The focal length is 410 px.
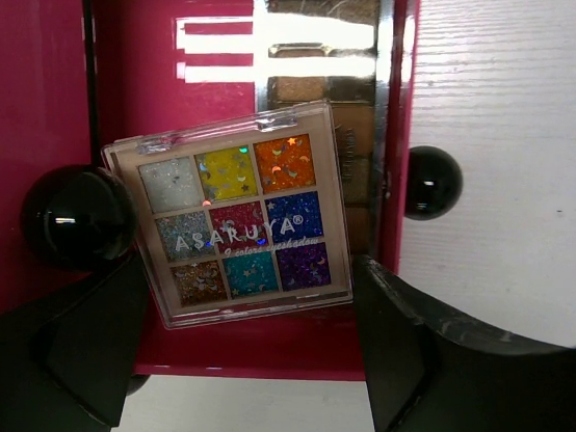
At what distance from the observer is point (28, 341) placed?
0.071 m

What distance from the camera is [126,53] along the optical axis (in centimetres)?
17.2

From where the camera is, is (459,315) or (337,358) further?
(337,358)

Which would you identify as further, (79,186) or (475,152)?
(475,152)

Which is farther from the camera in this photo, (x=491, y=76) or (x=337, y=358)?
(x=491, y=76)

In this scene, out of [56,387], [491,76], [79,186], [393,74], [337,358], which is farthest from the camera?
[491,76]

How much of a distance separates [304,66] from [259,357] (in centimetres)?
12.6

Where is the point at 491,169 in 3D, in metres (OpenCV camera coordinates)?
(0.115, -0.026, 0.237)

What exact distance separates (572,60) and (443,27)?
68 mm

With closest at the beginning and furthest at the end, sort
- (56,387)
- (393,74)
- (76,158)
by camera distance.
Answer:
(56,387) < (76,158) < (393,74)

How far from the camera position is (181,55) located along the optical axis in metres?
0.171

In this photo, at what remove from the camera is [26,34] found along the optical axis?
0.337 ft

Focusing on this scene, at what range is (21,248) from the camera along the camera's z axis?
0.106m

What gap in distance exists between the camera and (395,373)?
0.098 m

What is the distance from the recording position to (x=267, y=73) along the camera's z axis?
15.8 cm

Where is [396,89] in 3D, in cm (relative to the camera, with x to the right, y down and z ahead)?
(4.0, -4.7, 15.3)

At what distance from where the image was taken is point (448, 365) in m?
0.070

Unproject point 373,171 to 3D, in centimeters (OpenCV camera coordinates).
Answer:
(3.5, -1.8, 16.8)

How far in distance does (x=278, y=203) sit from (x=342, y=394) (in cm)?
20.2

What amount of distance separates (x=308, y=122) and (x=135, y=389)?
14.7 cm

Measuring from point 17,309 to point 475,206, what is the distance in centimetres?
23.2

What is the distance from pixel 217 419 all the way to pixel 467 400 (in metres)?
0.282

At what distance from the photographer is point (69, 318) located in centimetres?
8.5
